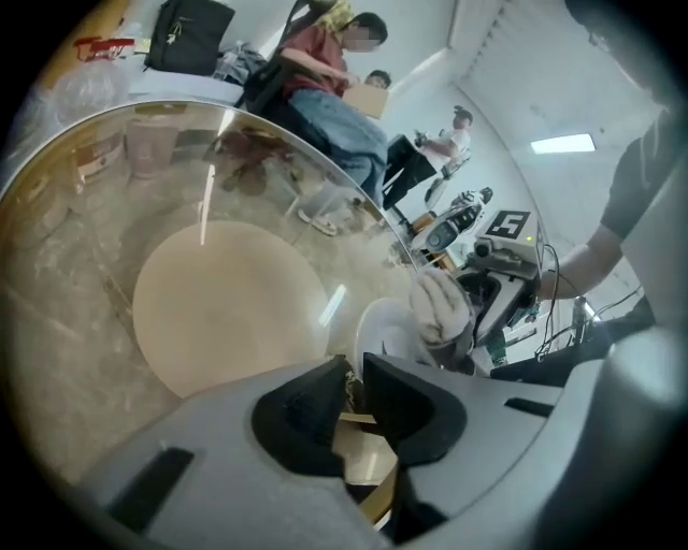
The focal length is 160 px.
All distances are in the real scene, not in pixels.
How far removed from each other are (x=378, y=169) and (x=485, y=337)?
849 millimetres

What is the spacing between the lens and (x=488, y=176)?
211.8cm

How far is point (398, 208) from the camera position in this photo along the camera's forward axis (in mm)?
3157

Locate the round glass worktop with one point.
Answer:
(74, 322)

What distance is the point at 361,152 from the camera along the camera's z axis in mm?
645

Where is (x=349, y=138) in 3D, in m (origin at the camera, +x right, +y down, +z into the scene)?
(0.002, -0.598, 0.586)

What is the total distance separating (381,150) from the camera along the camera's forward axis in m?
0.661

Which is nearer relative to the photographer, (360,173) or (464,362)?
(464,362)

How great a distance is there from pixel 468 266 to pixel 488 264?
30 millimetres

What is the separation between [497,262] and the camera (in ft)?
0.517

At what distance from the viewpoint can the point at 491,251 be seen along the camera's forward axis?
0.165 meters

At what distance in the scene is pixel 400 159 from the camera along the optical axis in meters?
2.080

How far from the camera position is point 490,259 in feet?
0.537

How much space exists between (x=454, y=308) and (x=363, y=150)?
2.647 ft

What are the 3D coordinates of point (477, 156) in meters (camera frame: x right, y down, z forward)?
(2.244, -2.082, 2.020)

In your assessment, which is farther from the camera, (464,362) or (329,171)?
(329,171)

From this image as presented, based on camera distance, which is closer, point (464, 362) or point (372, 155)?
point (464, 362)

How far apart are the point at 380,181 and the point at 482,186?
2.872 m
